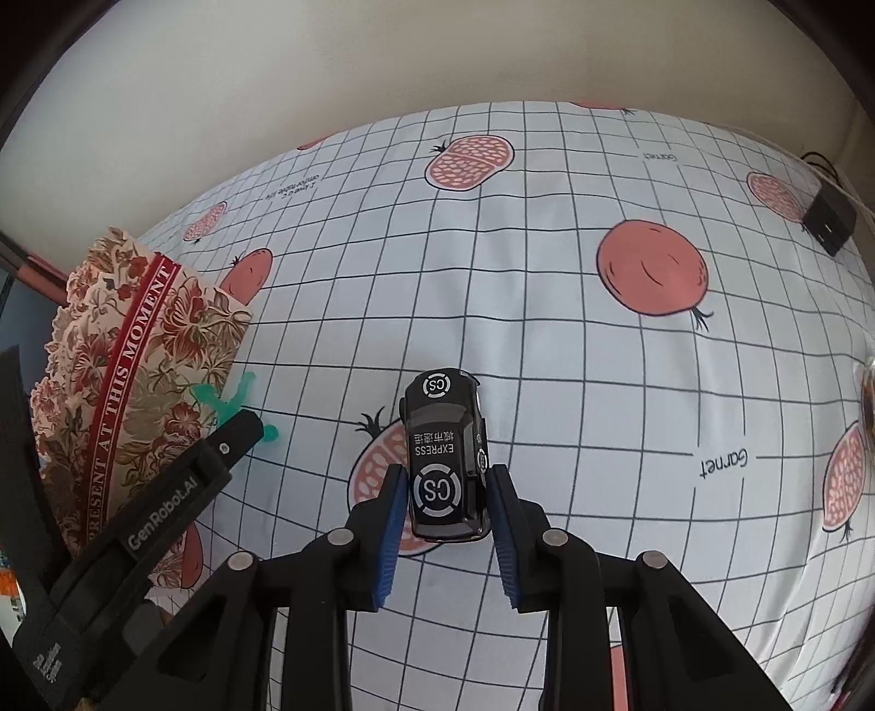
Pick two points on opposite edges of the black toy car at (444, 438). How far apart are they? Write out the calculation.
Physical size ≈ 6.4 cm
Opposite edges: (438, 369), (453, 542)
Size in pixels = √((453 − 438)² + (542 − 369)²) = 174 px
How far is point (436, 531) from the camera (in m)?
0.107
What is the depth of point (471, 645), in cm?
11.7
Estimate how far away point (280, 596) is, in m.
0.060
